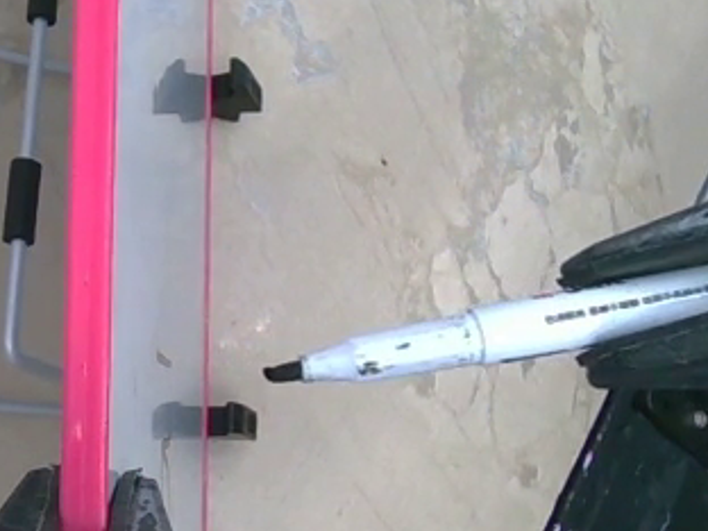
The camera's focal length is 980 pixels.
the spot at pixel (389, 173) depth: 51.7 centimetres.
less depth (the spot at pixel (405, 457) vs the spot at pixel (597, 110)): The spot at pixel (405, 457).
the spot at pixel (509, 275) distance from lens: 55.1 centimetres.
